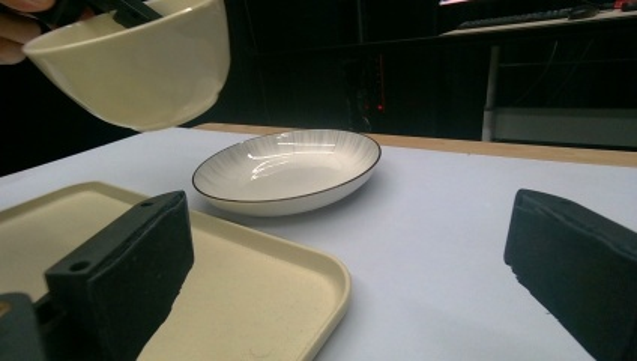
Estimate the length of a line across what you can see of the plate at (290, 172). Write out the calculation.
True span ≈ 16.6 cm
Opposite edges: (196, 188), (378, 158)
Apparent span = sqrt((378 - 196)^2 + (188 - 158)^2) = 184 px
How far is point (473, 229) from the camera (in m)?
0.232
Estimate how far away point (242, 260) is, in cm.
22.6
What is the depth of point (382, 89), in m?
1.847
